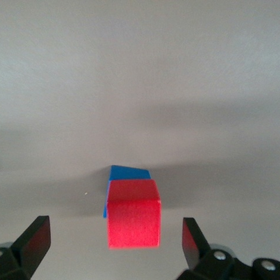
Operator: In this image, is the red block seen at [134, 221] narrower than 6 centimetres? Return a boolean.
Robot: true
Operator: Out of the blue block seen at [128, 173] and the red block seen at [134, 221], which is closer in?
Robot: the red block
